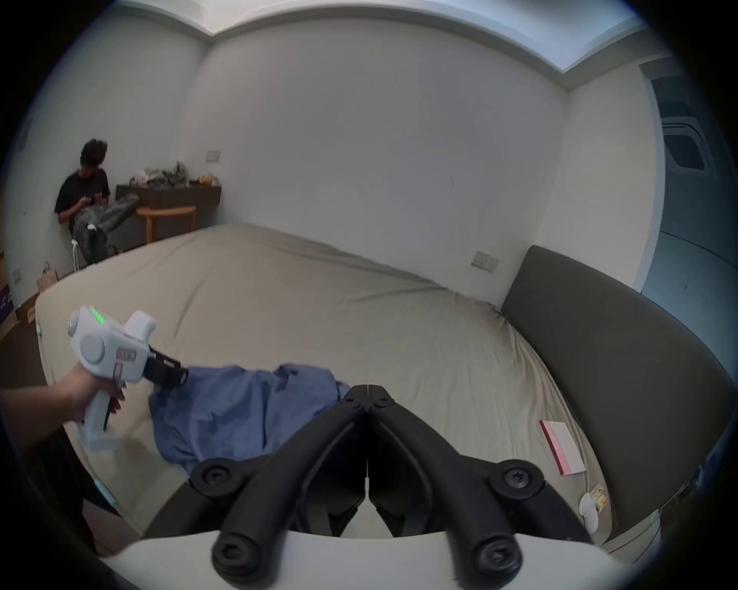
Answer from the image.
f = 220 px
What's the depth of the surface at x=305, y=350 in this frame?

515 millimeters.

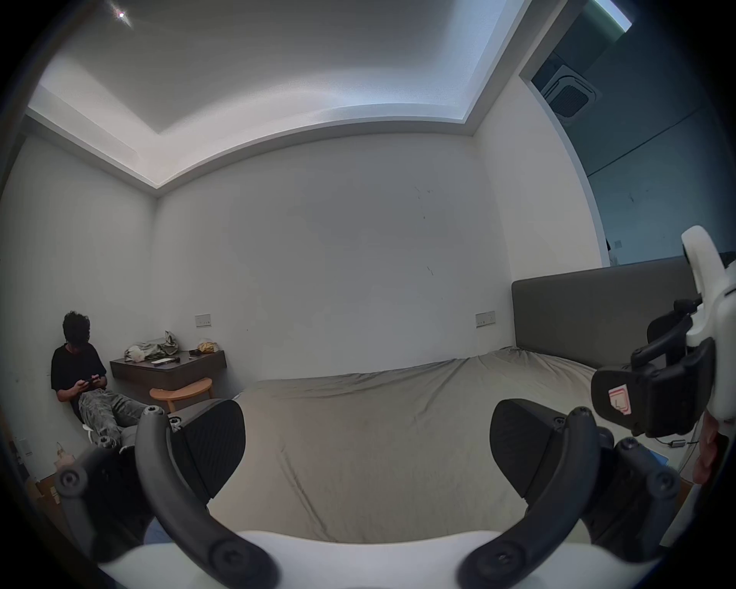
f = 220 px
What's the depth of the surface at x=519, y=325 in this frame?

1353 millimeters.

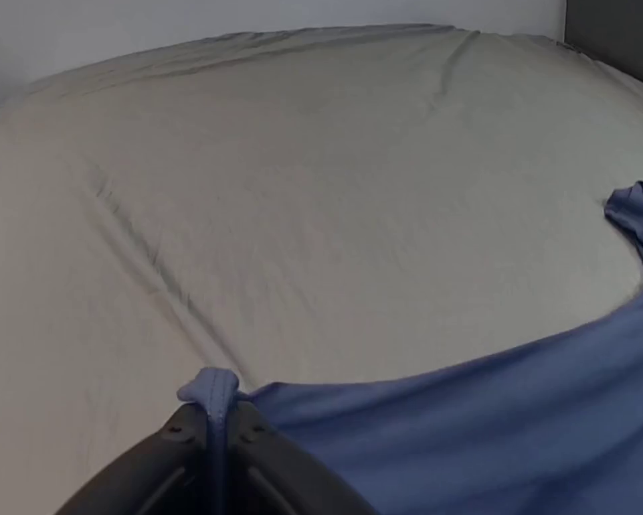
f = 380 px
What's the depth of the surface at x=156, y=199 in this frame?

403 millimeters.

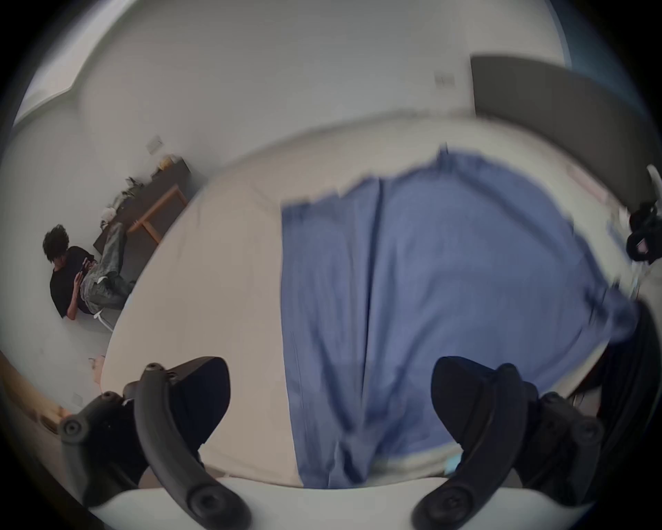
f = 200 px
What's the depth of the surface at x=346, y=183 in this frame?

485 millimeters.

